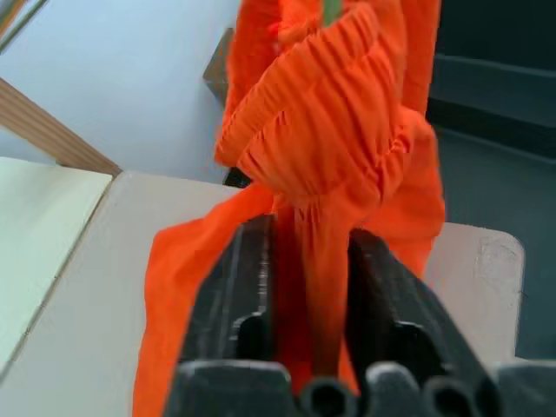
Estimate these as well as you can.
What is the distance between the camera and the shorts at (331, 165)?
About 68mm
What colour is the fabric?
The fabric is bright orange.
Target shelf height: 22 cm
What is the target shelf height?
The target shelf height is 22 cm.
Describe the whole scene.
A black two-fingered gripper holds a bunched orange cloth item with a gathered band. Behind it is a pale surface with a rounded corner, with a light green panel at the left. The background is pale blue-grey on the left and dark on the right.
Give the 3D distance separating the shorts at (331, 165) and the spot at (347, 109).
About 11mm
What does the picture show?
A dark gripper is holding up a piece of bright fabric with a gathered elastic band above a pale surface.
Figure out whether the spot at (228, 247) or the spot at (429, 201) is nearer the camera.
The spot at (228, 247)
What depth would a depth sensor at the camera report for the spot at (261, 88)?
About 70mm
